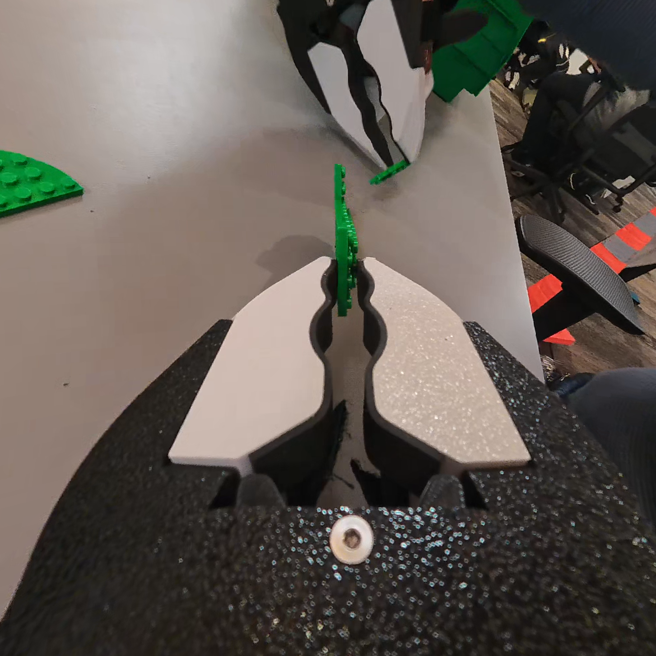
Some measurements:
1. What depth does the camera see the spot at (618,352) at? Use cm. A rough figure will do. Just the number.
195
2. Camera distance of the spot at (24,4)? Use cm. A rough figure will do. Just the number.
18
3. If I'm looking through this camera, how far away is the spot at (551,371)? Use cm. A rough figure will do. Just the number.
148
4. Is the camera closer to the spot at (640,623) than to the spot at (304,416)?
Yes.
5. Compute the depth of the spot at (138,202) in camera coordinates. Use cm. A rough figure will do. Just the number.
17
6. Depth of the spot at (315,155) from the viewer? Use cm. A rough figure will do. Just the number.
25
